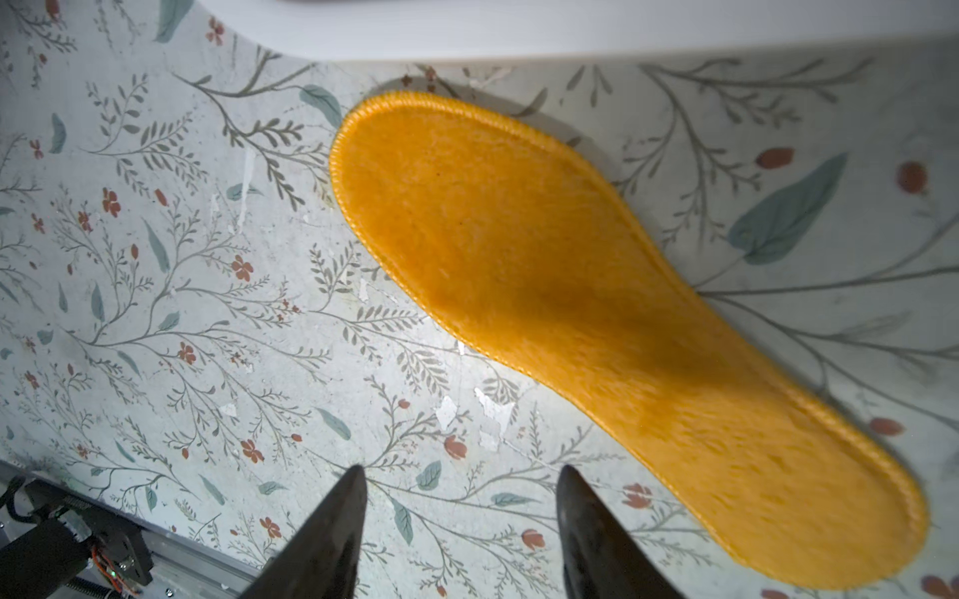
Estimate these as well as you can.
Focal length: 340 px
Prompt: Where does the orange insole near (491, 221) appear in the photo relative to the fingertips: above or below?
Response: above

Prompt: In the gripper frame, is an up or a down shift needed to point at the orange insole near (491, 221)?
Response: up

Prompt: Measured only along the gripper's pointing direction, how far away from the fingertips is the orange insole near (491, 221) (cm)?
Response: approx. 6.1cm

